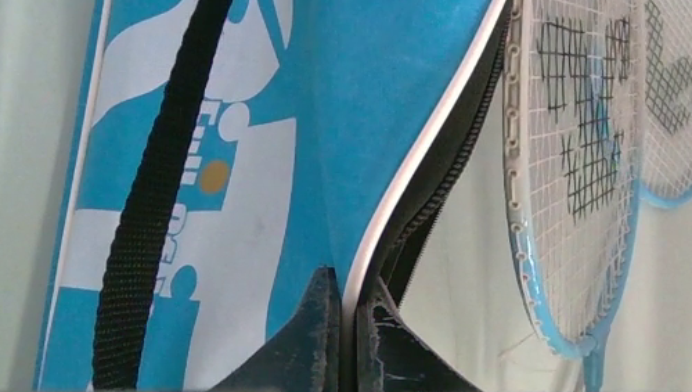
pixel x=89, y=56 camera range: 251 millimetres
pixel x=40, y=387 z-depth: 229 millimetres
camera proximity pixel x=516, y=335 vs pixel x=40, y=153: pixel x=40, y=153
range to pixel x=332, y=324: 104 millimetres
